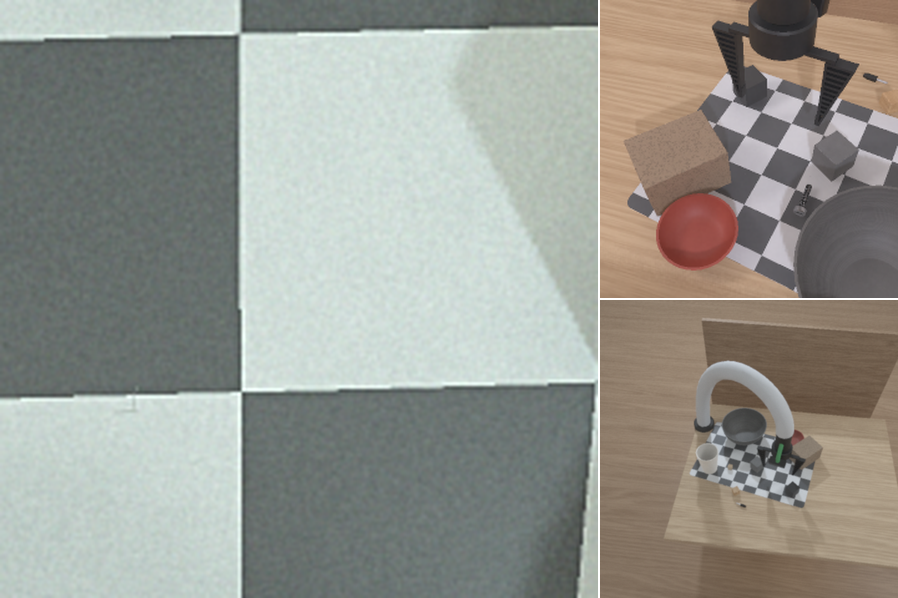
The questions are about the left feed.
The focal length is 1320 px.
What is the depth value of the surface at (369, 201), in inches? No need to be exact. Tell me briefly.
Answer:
Along the camera's viewing axis, the surface at (369, 201) is 7 in out.
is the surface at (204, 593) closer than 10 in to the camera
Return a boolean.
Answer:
True
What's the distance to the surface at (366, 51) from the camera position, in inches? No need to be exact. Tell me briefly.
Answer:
The depth of the surface at (366, 51) is 7 in.
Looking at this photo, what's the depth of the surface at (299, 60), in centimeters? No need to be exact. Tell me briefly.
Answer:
The surface at (299, 60) is at a depth of 17 cm.
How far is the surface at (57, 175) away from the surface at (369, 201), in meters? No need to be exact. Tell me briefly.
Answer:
The distance of the surface at (57, 175) from the surface at (369, 201) is about 0.04 m.
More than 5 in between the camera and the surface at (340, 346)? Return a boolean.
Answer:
True
